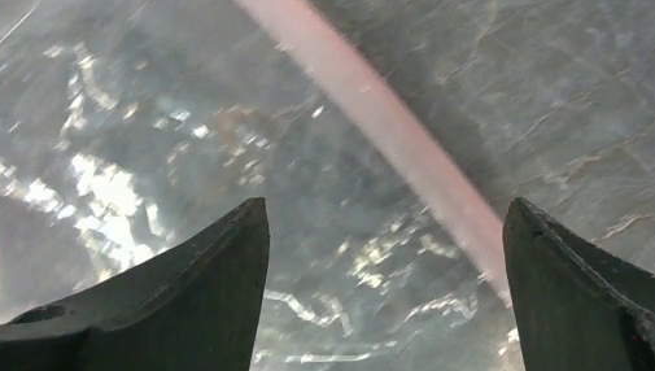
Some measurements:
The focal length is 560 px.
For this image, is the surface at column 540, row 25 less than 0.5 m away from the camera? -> yes
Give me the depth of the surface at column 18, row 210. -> 0.228 m
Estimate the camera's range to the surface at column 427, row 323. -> 0.207 m
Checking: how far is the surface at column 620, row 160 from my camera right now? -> 0.196 m
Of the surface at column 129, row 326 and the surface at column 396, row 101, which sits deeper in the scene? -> the surface at column 396, row 101
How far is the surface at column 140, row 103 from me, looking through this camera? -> 0.220 m
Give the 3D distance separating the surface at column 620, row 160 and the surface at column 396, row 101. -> 0.086 m
